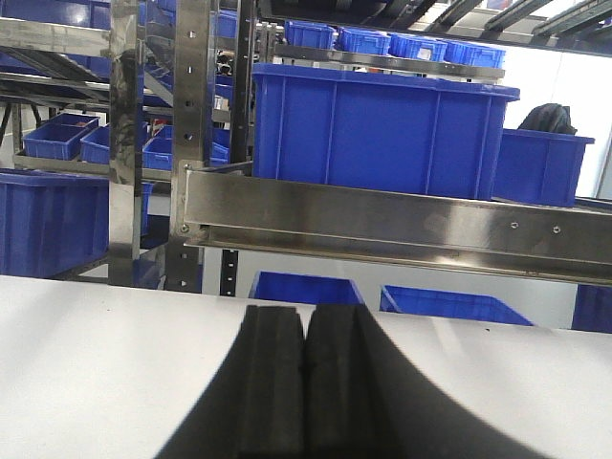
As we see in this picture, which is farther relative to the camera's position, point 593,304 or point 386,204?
point 593,304

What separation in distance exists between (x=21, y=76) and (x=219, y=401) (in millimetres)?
1179

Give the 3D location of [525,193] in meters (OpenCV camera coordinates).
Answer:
(0.452, -0.042, 0.974)

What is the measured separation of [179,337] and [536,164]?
77.6 centimetres

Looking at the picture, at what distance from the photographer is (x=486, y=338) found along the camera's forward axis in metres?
0.631

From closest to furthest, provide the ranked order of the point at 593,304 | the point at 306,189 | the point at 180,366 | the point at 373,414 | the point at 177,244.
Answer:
the point at 373,414
the point at 180,366
the point at 306,189
the point at 177,244
the point at 593,304

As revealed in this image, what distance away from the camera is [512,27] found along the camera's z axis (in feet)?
4.768

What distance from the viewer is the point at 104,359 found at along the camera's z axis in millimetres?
502

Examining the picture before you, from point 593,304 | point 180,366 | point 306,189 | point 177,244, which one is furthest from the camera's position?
point 593,304

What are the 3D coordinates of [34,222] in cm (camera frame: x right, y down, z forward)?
(-41.9, 1.3, 74.0)

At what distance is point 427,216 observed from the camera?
62.9cm

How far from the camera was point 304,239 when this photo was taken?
2.128ft

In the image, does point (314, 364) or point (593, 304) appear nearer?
point (314, 364)

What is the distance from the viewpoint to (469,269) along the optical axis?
0.646m

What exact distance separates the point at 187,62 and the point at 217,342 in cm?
40.5

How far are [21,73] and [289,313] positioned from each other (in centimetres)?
119.0

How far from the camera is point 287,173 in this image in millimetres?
629

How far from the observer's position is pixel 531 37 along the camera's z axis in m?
1.467

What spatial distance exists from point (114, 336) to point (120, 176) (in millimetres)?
265

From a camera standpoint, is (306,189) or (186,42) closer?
(306,189)

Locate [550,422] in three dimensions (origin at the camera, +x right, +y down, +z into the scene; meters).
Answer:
(0.248, 0.211, 0.481)

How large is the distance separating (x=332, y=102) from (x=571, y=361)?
44.7 cm

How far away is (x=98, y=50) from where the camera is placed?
663mm
